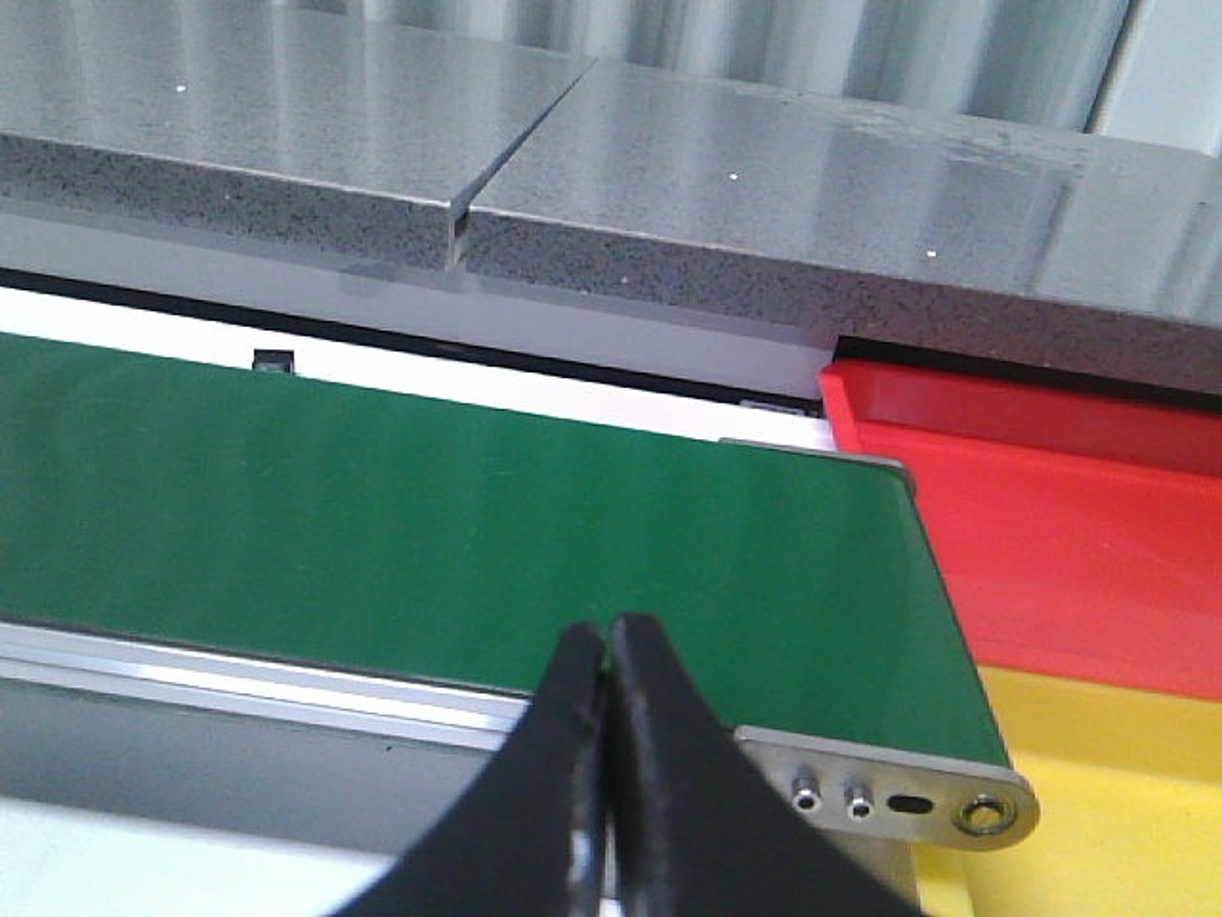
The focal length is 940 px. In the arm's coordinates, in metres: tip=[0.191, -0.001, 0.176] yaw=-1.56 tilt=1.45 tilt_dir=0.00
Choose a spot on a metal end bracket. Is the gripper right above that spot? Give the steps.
Metal end bracket: pixel (900, 793)
Going straight down, the gripper lands: below the picture
Gap right in the picture ≈ 0.082 m
Gap up in the picture ≈ 0.086 m
Picture right, in the arm's axes = (cos(yaw), sin(yaw)) = (cos(-1.56), sin(-1.56)) = (0.011, -1.000)
Picture up, in the arm's axes = (-sin(yaw), cos(yaw)) = (1.000, 0.011)
Move = gap right * picture right + gap up * picture up = 0.082 * (0.011, -1.000) + 0.086 * (1.000, 0.011) = (0.087, -0.081) m
Goal = tip + move = (0.191, -0.001) + (0.087, -0.081) = (0.278, -0.082) m
Length of the move = sqrt(0.087^2 + (-0.081)^2) = 0.119 m
Lined up (within 0.02 m)? 0.119 >= 0.02, so no
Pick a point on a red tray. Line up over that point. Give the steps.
Red tray: pixel (1070, 516)
Going straight down, the gripper lands: below the picture
Gap right in the picture ≈ 0.251 m
Gap up in the picture ≈ 0.329 m
Picture right, in the arm's axes = (cos(yaw), sin(yaw)) = (cos(-1.56), sin(-1.56)) = (0.011, -1.000)
Picture up, in the arm's axes = (-sin(yaw), cos(yaw)) = (1.000, 0.011)
Move = gap right * picture right + gap up * picture up = 0.251 * (0.011, -1.000) + 0.329 * (1.000, 0.011) = (0.332, -0.247) m
Goal = tip + move = (0.191, -0.001) + (0.332, -0.247) = (0.523, -0.248) m
Length of the move = sqrt(0.332^2 + (-0.247)^2) = 0.414 m
Lined up before the move (within 0.02 m)? 0.414 >= 0.02, so no
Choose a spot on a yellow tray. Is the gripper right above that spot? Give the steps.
Yellow tray: pixel (1127, 765)
Going straight down, the gripper lands: below the picture
Gap right in the picture ≈ 0.197 m
Gap up in the picture ≈ 0.158 m
Picture right, in the arm's axes = (cos(yaw), sin(yaw)) = (cos(-1.56), sin(-1.56)) = (0.011, -1.000)
Picture up, in the arm's axes = (-sin(yaw), cos(yaw)) = (1.000, 0.011)
Move = gap right * picture right + gap up * picture up = 0.197 * (0.011, -1.000) + 0.158 * (1.000, 0.011) = (0.160, -0.195) m
Goal = tip + move = (0.191, -0.001) + (0.160, -0.195) = (0.351, -0.196) m
Length of the move = sqrt(0.160^2 + (-0.195)^2) = 0.252 m
Lined up (within 0.02 m)? 0.252 >= 0.02, so no
